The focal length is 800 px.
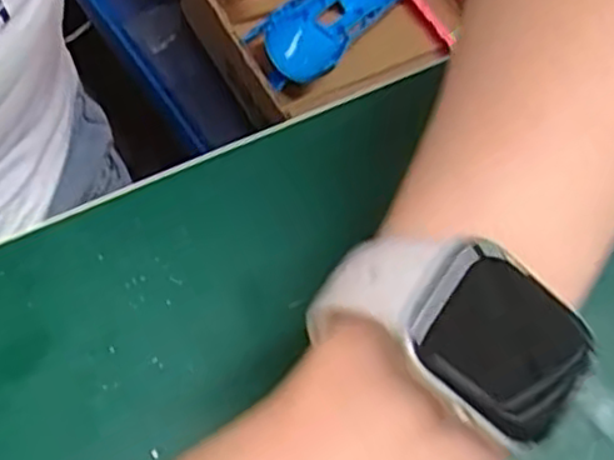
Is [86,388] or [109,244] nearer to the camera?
[86,388]

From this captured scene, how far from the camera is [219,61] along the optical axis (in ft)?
1.76

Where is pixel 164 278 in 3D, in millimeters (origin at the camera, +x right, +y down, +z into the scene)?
(-54, 18, 296)

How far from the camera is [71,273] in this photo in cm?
28.7

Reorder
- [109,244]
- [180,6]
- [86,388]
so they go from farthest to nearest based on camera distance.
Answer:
1. [180,6]
2. [109,244]
3. [86,388]

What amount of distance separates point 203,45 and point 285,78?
61 mm

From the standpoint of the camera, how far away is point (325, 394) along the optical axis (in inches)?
7.67

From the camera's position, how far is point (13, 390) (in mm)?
264

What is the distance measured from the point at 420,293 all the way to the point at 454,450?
38 mm

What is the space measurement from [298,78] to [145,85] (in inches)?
4.16

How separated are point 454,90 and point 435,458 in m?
0.12

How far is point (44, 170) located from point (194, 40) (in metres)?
0.24

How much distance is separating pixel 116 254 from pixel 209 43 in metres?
0.27

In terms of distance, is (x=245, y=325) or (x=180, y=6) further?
(x=180, y=6)

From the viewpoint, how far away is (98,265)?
292 millimetres

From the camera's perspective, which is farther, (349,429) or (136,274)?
(136,274)

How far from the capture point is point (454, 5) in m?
0.62

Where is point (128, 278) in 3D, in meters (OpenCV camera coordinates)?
(-0.067, 0.018, 0.292)

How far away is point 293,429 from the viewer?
0.19 m

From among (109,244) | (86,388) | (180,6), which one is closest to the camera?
(86,388)

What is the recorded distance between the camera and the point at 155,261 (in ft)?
0.98

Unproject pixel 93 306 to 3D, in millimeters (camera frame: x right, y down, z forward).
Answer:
(-78, 28, 284)

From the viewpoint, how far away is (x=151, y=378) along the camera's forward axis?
0.28 meters
